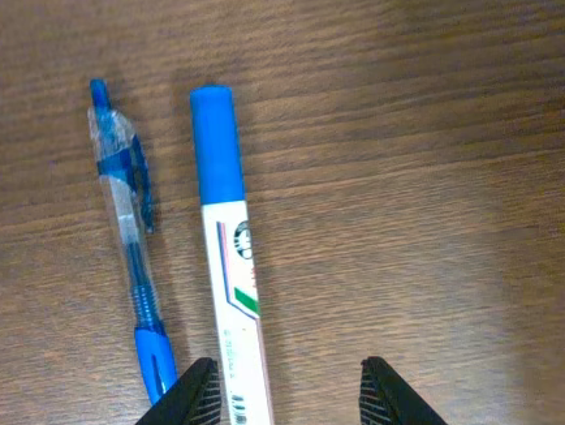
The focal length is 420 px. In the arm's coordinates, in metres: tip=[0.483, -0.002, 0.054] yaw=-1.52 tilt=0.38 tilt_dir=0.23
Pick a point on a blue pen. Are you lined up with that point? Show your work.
Blue pen: pixel (119, 154)
Spot straight below the gripper: (304, 305)
Gap right in the picture ~ -0.065 m
Gap up in the picture ~ 0.054 m
Picture right, in the arm's axes = (cos(yaw), sin(yaw)) = (cos(-1.52), sin(-1.52)) = (0.051, -0.999)
Picture up, in the arm's axes = (-sin(yaw), cos(yaw)) = (0.999, 0.051)
Move = gap right * picture right + gap up * picture up = -0.065 * (0.051, -0.999) + 0.054 * (0.999, 0.051) = (0.051, 0.068) m
Goal = tip + move = (0.483, -0.002) + (0.051, 0.068) = (0.534, 0.066) m
Length of the move = sqrt(0.051**2 + 0.068**2) = 0.085 m
Lined up (within 0.02 m)? 0.085 >= 0.02, so no
